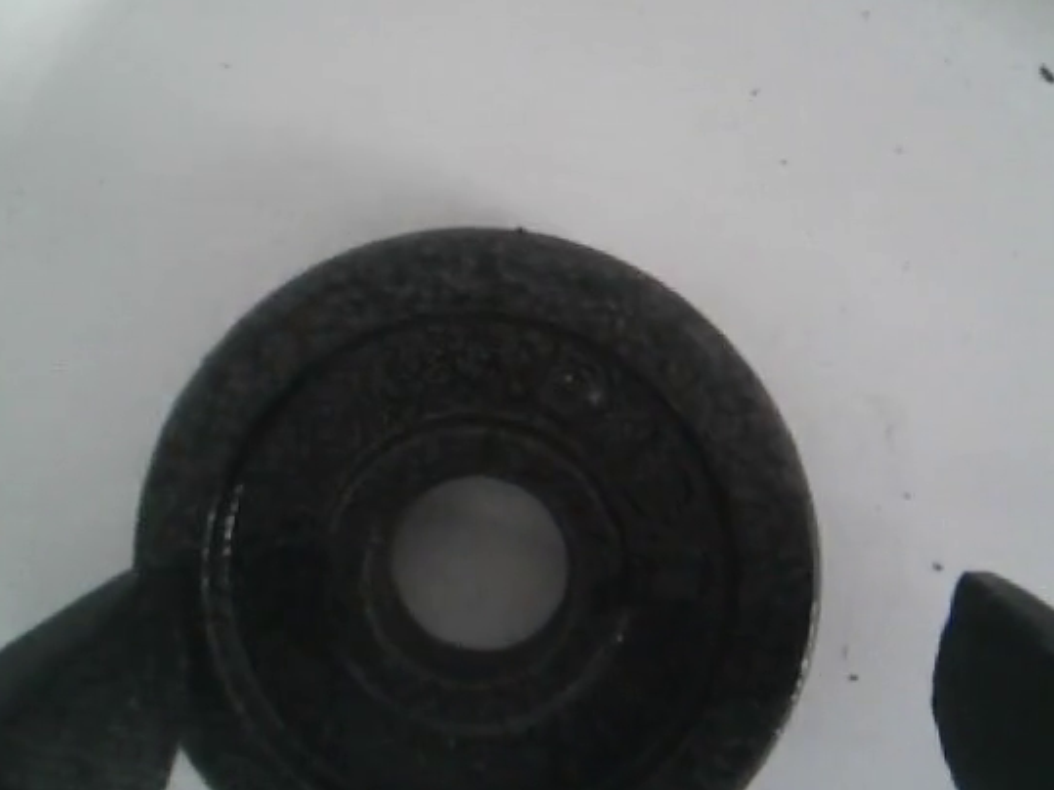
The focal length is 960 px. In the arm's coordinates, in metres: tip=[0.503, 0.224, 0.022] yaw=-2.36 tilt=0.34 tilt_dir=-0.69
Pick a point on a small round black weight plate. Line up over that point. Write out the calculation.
Small round black weight plate: at (609, 444)
Going straight down, the gripper lands at: (563, 610)
Gap right in the image ≈ 0.006 m
Gap up in the image ≈ 0.023 m
Image right, in the arm's axes = (cos(yaw), sin(yaw)) = (cos(-2.36), sin(-2.36)) = (-0.710, -0.704)
Image up, in the arm's axes = (-sin(yaw), cos(yaw)) = (0.704, -0.710)
Move = gap right × image right + gap up × image up = 0.006 × (-0.710, -0.704) + 0.023 × (0.704, -0.710) = (0.012, -0.021) m
Goal = tip + move = (0.503, 0.224) + (0.012, -0.021) = (0.515, 0.203) m
Distance to move = √(0.012² + (-0.021)²) = 0.024 m
Lined up before the move (within 0.02 m)? 0.024 ≥ 0.02, so no
